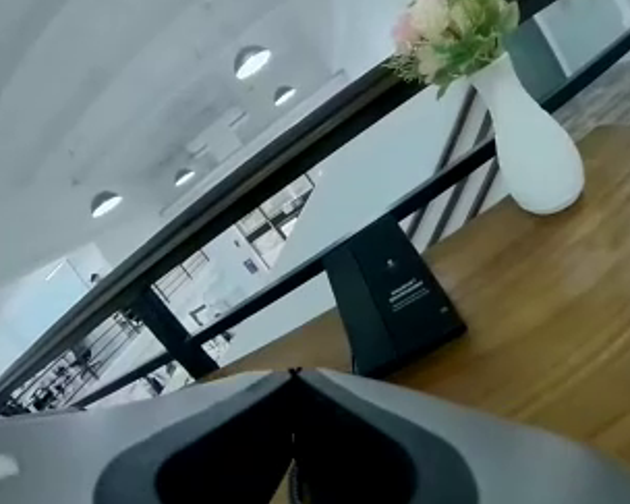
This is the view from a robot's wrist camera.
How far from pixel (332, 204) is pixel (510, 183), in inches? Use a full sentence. distance from pixel (510, 183) to pixel (332, 204) is roughly 74.1 inches
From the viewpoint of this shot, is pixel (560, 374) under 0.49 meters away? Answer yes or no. Yes
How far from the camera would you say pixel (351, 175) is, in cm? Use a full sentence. In this image, the depth of pixel (351, 175) is roughly 226.2 centimeters.
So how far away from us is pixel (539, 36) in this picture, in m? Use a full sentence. Seen from the camera, pixel (539, 36) lies at a depth of 2.666 meters.
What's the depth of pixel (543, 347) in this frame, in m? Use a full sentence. Pixel (543, 347) is at a depth of 0.279 meters.
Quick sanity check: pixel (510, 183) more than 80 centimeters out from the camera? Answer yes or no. No
